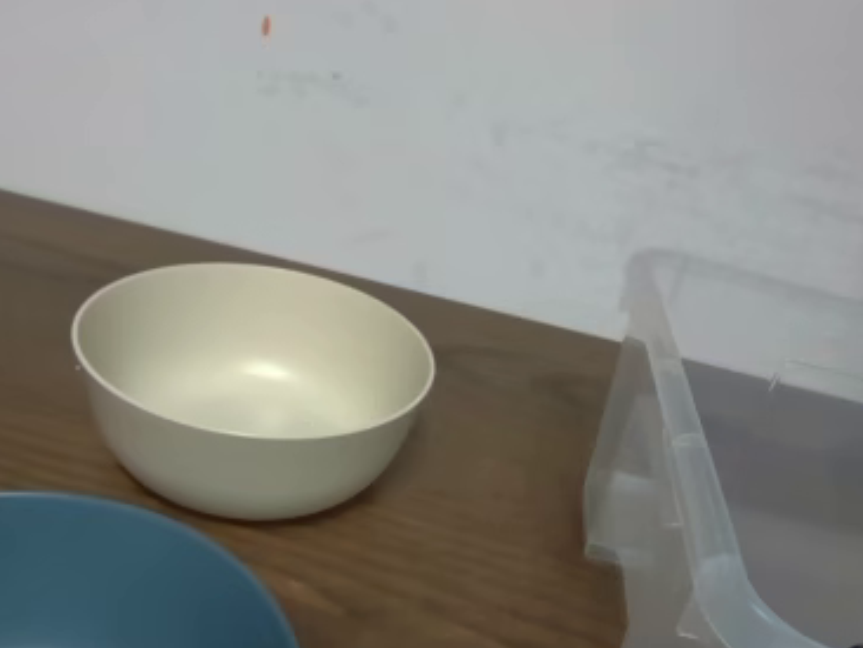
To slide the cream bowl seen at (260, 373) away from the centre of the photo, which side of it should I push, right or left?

right

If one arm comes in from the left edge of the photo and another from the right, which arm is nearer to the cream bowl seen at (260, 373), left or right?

left

